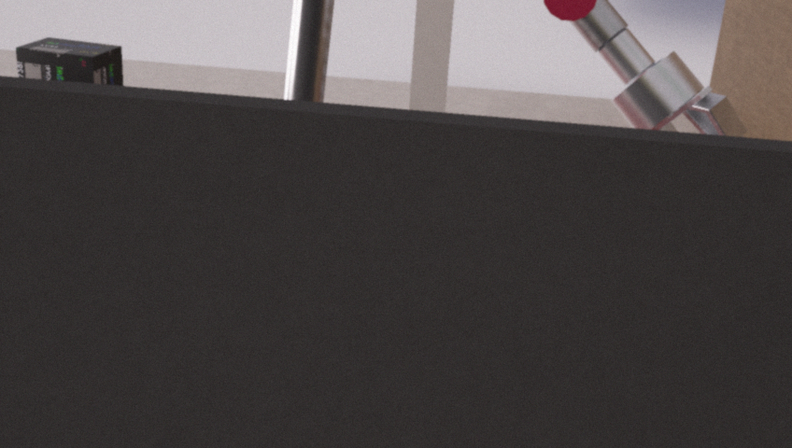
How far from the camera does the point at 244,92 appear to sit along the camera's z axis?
515.7 centimetres

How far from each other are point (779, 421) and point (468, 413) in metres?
0.17

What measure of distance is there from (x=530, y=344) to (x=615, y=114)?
489.3 centimetres

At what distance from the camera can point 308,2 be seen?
1009 mm

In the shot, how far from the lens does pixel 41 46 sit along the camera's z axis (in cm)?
112.1

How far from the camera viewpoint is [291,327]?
20.60 inches

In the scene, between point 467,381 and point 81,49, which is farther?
point 81,49

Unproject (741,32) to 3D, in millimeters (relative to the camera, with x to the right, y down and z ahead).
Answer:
(1819, -1012, 5071)

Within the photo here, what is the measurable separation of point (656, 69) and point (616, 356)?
551 millimetres

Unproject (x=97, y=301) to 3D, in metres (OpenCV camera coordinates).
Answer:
(-0.163, 0.043, 0.527)

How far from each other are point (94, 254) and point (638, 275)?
11.32 inches

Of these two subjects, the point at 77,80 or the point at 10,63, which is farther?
the point at 10,63

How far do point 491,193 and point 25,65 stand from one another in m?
0.81

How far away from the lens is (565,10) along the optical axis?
1021 mm

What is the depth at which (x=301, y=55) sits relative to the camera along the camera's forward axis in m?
1.03

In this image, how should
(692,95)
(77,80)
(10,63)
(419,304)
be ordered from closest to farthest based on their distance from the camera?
1. (419,304)
2. (692,95)
3. (77,80)
4. (10,63)

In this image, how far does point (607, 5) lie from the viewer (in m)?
1.02

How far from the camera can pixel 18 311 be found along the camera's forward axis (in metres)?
0.53

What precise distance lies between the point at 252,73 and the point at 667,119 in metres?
4.74

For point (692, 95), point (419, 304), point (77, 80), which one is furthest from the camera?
point (77, 80)

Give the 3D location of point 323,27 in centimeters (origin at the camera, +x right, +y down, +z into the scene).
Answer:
(-7.7, -20.9, 102.4)

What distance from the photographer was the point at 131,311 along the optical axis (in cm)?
52.8

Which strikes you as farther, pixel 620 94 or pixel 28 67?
pixel 28 67
